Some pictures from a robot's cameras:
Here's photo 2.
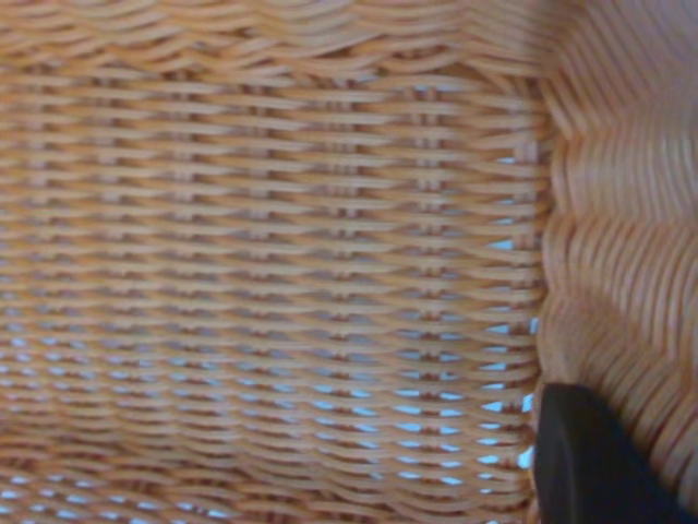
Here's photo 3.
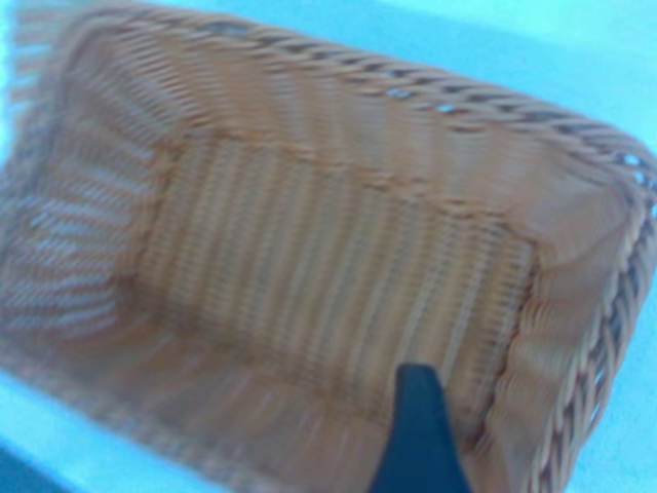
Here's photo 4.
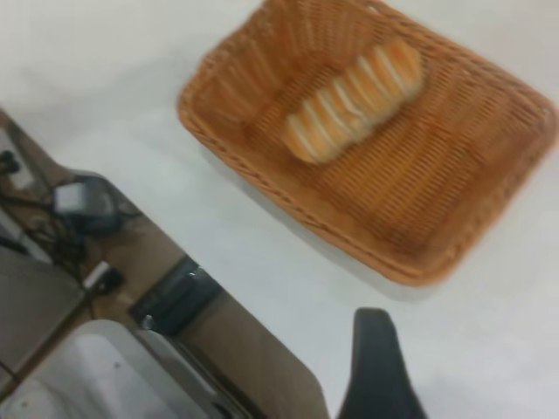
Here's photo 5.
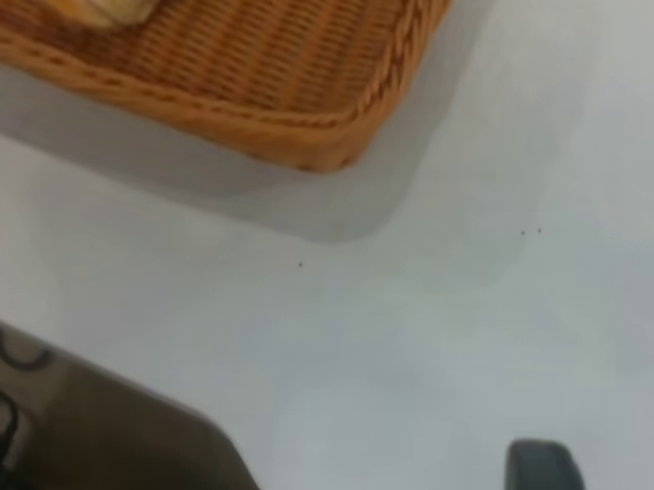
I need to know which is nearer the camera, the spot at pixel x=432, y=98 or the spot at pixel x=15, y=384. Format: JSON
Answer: {"result": "spot at pixel x=432, y=98"}
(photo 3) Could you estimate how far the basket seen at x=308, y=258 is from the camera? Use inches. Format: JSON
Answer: {"result_in": 13.6}
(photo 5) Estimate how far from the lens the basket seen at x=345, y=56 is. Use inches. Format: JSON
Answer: {"result_in": 19.3}
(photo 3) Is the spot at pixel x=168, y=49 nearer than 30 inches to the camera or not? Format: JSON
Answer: {"result": true}
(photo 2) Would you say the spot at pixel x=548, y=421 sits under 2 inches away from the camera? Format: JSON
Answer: {"result": false}
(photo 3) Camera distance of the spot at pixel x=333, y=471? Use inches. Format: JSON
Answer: {"result_in": 11.2}
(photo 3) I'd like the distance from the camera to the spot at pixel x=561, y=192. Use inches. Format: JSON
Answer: {"result_in": 10.8}
